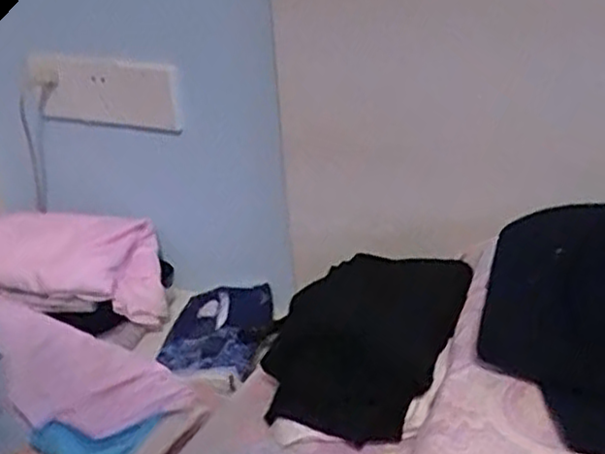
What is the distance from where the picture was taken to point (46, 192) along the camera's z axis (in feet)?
3.372

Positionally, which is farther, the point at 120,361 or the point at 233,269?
the point at 233,269

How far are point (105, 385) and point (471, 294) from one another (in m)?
0.384

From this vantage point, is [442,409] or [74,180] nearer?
[442,409]

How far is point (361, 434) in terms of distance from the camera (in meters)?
0.604

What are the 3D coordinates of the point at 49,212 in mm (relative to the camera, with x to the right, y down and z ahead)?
(-350, -19, 1014)

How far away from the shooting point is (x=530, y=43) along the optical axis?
1.094 feet

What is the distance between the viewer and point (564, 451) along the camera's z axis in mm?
492

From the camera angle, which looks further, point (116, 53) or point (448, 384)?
point (116, 53)

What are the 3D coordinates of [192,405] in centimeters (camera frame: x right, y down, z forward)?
(-11.1, 18.0, 73.1)

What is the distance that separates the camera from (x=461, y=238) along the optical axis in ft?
2.226

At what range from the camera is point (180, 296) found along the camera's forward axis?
1.006 metres

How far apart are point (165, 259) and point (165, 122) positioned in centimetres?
20.3

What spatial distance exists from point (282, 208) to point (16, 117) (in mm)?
404

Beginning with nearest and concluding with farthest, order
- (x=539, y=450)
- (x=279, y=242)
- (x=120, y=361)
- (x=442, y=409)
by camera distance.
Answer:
(x=539, y=450) < (x=442, y=409) < (x=120, y=361) < (x=279, y=242)

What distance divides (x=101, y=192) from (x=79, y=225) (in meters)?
0.056

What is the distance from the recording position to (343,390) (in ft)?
2.036

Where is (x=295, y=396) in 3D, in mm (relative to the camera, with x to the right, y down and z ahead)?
(-6, 148, 630)

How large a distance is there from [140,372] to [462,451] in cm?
38.5

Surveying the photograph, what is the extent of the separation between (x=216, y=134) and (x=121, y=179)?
184mm

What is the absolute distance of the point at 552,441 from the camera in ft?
1.642

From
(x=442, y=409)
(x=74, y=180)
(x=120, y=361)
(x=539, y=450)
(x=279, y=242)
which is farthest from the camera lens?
(x=74, y=180)

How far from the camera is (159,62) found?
88.6 centimetres
